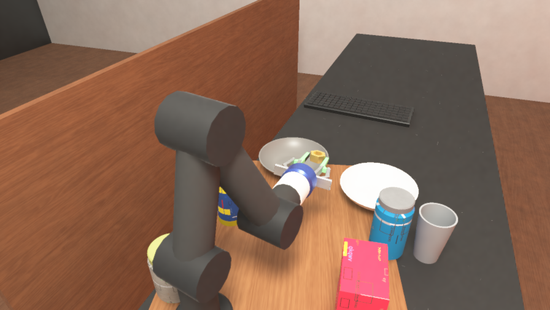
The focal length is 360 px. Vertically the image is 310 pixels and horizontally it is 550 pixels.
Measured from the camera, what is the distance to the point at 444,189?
89.0 cm

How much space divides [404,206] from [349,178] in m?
0.263

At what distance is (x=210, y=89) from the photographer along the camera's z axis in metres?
1.382

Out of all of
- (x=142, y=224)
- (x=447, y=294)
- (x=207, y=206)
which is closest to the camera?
(x=207, y=206)

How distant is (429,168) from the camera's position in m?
0.962

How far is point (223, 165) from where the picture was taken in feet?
1.403

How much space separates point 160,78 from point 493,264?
3.203 ft

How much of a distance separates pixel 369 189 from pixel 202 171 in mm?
556

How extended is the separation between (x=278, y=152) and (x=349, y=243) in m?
0.495

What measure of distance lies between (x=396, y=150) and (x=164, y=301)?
28.87 inches

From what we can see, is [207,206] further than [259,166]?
No

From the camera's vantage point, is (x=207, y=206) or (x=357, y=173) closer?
(x=207, y=206)

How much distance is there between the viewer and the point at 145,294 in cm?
125.6

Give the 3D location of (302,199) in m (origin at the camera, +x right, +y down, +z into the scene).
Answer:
(0.048, 0.078, 0.631)

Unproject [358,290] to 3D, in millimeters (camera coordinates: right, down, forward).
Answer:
(110, 179, 477)

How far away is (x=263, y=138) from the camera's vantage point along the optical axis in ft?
6.617

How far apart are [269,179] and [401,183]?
0.324 m

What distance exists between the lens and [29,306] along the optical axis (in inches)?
32.73

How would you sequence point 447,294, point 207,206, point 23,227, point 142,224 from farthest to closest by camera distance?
point 142,224, point 23,227, point 447,294, point 207,206

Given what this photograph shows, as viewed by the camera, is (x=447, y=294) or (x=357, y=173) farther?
(x=357, y=173)

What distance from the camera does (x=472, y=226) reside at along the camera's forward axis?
783 mm

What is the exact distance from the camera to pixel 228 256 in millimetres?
504

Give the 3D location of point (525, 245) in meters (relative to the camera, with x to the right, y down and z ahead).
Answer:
(1.059, 0.381, 1.522)
